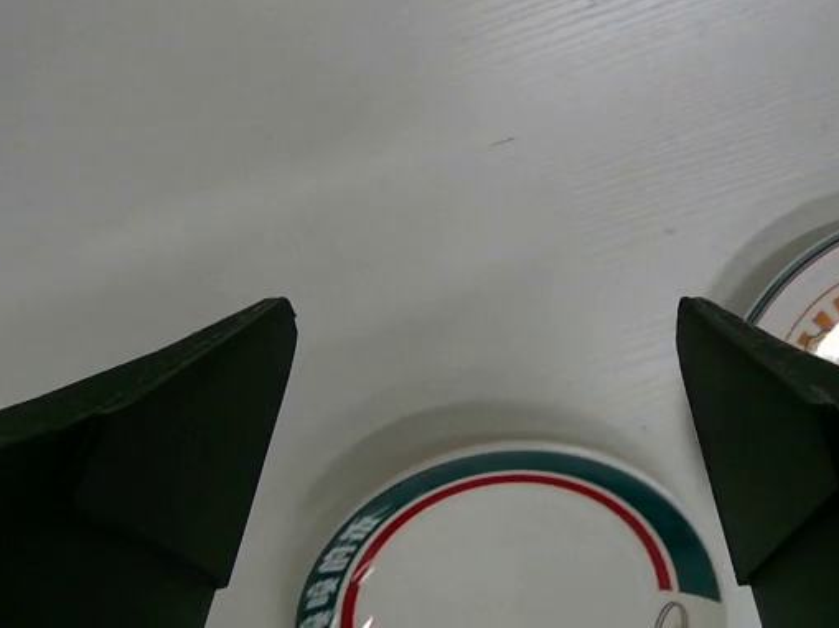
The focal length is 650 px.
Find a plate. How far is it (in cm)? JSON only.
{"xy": [528, 533], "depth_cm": 30.2}
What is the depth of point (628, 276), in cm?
28.3
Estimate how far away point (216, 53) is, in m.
0.253
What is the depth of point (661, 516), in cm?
29.6
